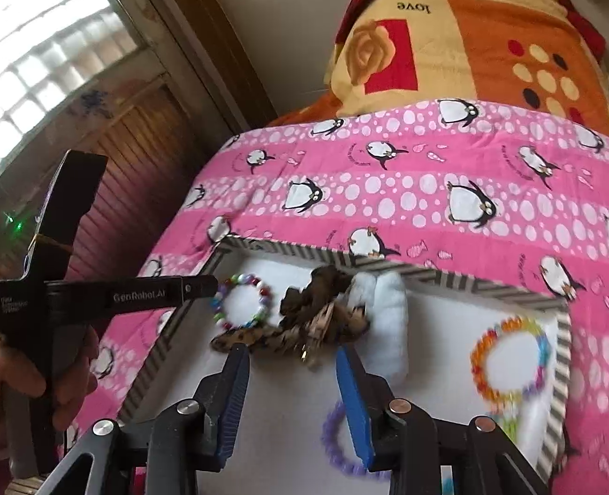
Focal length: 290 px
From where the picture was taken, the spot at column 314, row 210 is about 326 millimetres away.
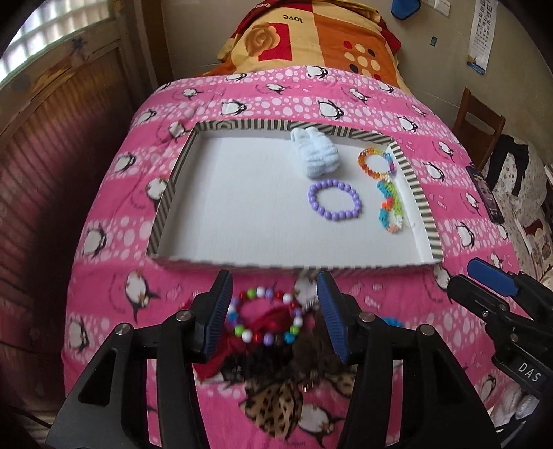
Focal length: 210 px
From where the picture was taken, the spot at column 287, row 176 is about 282 millimetres away.
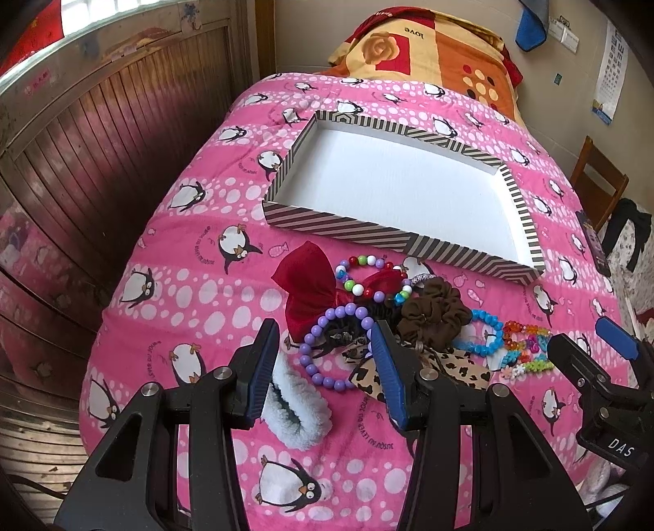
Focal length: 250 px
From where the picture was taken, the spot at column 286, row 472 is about 145 millimetres away.
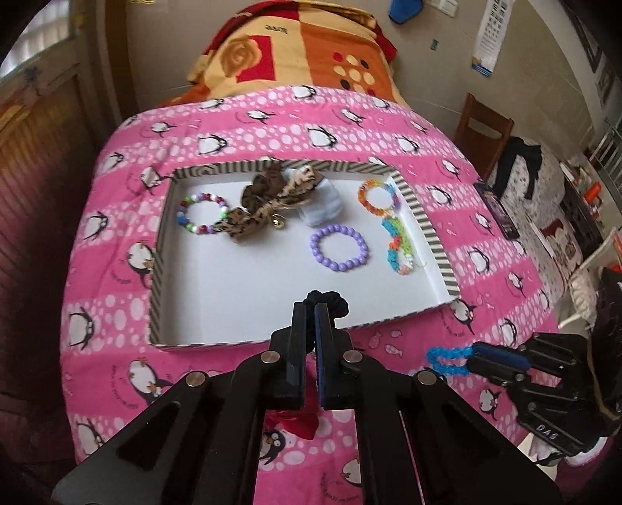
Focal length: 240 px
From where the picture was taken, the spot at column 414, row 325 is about 251 millimetres away.
